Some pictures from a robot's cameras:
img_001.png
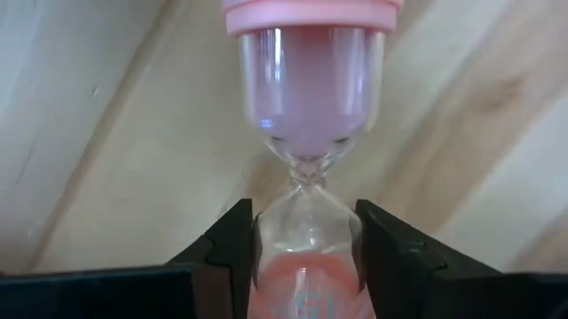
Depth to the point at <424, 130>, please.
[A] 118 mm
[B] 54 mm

[A] 118 mm

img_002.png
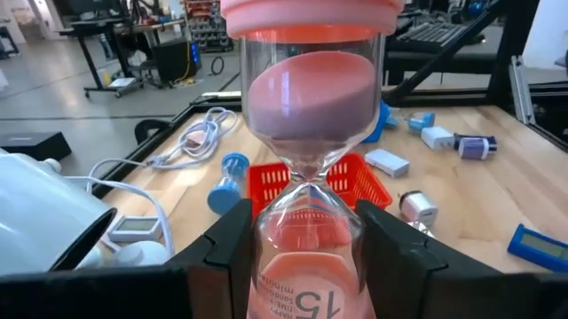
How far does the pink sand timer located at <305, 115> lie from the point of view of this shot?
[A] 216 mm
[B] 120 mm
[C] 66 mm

[C] 66 mm

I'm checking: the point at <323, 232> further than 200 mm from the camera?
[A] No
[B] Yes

[A] No

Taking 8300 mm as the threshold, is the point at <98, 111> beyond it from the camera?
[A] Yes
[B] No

[B] No

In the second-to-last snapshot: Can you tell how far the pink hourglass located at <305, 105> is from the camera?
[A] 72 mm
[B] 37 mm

[A] 72 mm

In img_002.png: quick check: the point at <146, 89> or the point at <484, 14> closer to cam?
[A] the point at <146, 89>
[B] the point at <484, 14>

[B] the point at <484, 14>

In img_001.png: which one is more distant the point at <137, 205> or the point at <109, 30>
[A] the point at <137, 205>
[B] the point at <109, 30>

[A] the point at <137, 205>

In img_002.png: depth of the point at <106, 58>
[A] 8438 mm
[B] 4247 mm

[B] 4247 mm

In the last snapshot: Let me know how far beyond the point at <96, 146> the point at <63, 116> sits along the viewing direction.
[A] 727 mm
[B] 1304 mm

[A] 727 mm

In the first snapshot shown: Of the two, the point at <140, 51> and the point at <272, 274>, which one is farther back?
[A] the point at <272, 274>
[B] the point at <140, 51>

[B] the point at <140, 51>

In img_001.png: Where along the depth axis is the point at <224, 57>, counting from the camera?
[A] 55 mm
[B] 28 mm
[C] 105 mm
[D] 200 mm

[C] 105 mm

